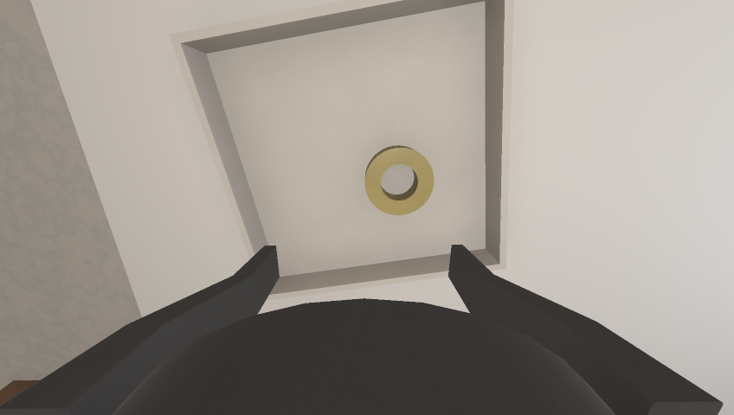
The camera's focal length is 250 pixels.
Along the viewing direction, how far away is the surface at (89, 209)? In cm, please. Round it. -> 111 centimetres.
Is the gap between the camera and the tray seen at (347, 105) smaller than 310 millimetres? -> Yes.
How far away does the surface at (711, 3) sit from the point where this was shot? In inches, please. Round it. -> 7 inches.
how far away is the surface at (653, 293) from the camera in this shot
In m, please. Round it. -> 0.28 metres.
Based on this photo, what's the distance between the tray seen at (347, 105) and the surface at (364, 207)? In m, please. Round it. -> 0.09 metres.
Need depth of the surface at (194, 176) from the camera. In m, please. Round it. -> 0.24 metres.
